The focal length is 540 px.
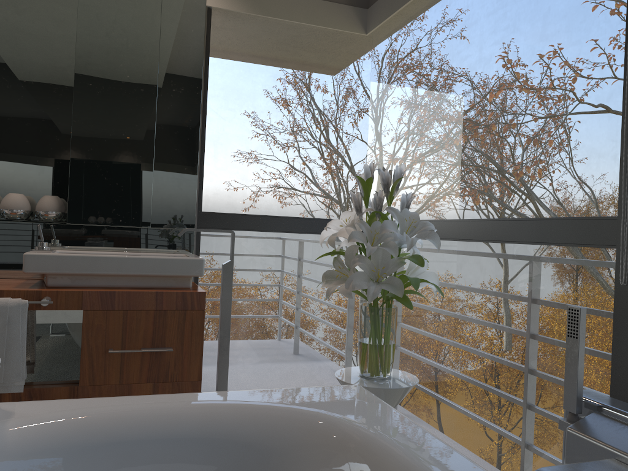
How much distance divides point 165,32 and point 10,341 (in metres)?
1.68

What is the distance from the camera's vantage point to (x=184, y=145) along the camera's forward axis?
2863 mm

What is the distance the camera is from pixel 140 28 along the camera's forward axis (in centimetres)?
277

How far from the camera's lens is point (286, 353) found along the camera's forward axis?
8.57m

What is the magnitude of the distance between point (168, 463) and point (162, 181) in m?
1.72

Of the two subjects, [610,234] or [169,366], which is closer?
[610,234]

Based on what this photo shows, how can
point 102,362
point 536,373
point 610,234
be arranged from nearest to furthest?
point 610,234
point 102,362
point 536,373

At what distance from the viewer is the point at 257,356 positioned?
8.28m

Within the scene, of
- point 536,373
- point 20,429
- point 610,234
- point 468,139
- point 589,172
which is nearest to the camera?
point 20,429

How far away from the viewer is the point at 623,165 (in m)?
1.53

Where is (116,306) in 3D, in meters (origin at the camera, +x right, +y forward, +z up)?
(-0.84, 2.32, -0.33)

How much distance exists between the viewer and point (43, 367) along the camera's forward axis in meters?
2.27

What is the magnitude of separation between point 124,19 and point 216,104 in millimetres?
2753

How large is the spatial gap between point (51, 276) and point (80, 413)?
1.11 metres

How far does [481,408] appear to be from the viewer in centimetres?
4591

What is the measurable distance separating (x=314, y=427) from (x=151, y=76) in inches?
81.1

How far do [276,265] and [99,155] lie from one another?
2963 mm

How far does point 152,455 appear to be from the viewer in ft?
4.54

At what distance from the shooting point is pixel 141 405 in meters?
1.47

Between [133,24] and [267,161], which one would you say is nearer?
[133,24]

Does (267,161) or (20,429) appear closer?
(20,429)

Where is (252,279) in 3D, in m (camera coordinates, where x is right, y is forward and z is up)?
(-0.62, 5.43, -0.50)

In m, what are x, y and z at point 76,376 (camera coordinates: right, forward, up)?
(-1.01, 2.32, -0.62)
